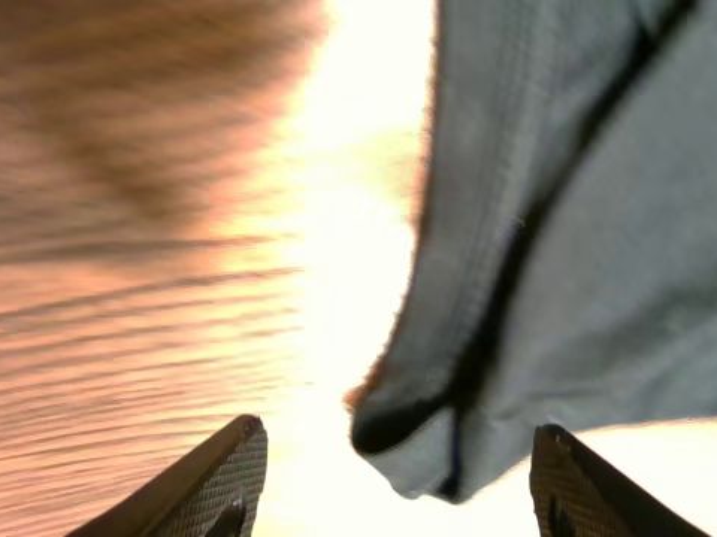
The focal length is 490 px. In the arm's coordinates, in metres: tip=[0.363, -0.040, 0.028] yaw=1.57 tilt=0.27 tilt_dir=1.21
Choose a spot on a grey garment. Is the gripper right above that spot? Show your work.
Grey garment: at (644, 288)
Where the gripper would land: (362, 323)
Offset right in the image: about 0.090 m
Offset up in the image: about -0.006 m (measured in the arm's xy plane; from this camera angle, the point appears above the landing spot)
Image right, in the arm's axes = (cos(yaw), sin(yaw)) = (cos(1.57), sin(1.57)) = (0.001, 1.000)
Image up, in the arm's axes = (-sin(yaw), cos(yaw)) = (-1.000, 0.001)
Move = offset right * image right + offset up * image up = 0.090 * (0.001, 1.000) + (-0.006) * (-1.000, 0.001) = (0.006, 0.090) m
New position = tip + move = (0.363, -0.040) + (0.006, 0.090) = (0.369, 0.050) m
Distance to move = sqrt(0.006^2 + 0.090^2) = 0.090 m
Lined up (within 0.02 m)? 0.090 >= 0.02, so no
